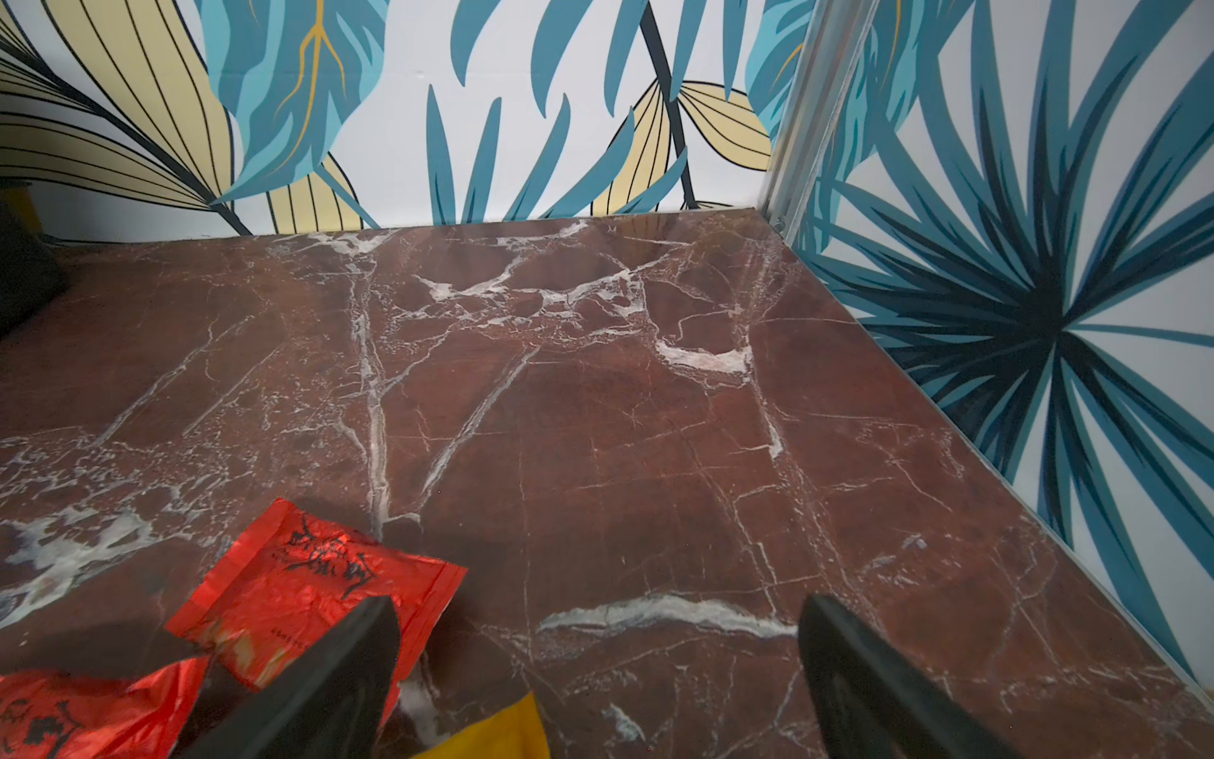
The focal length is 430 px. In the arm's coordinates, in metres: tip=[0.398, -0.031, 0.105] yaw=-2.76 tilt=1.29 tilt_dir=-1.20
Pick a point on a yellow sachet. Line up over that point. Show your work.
Yellow sachet: pixel (508, 736)
Where the gripper would land: (588, 717)
Gap right in the image ≈ -0.026 m
Gap up in the image ≈ -0.009 m
Image right, in the arm's axes = (cos(yaw), sin(yaw)) = (cos(-2.76), sin(-2.76)) = (-0.928, -0.372)
Image up, in the arm's axes = (-sin(yaw), cos(yaw)) = (0.372, -0.928)
Move = gap right · image right + gap up · image up = -0.026 · (-0.928, -0.372) + (-0.009) · (0.372, -0.928) = (0.021, 0.018) m
Target = tip + move = (0.398, -0.031) + (0.021, 0.018) = (0.419, -0.013) m
Length of the move = √(0.021² + 0.018²) = 0.028 m
Already lined up (within 0.02 m)? 0.028 ≥ 0.02, so no
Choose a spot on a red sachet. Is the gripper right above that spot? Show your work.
Red sachet: pixel (128, 720)
Where the gripper would land: (588, 717)
Gap right in the image ≈ -0.136 m
Gap up in the image ≈ -0.010 m
Image right, in the arm's axes = (cos(yaw), sin(yaw)) = (cos(-2.76), sin(-2.76)) = (-0.928, -0.372)
Image up, in the arm's axes = (-sin(yaw), cos(yaw)) = (0.372, -0.928)
Move = gap right · image right + gap up · image up = -0.136 · (-0.928, -0.372) + (-0.010) · (0.372, -0.928) = (0.122, 0.060) m
Target = tip + move = (0.398, -0.031) + (0.122, 0.060) = (0.520, 0.029) m
Length of the move = √(0.122² + 0.060²) = 0.136 m
Lined up (within 0.02 m)? 0.136 ≥ 0.02, so no
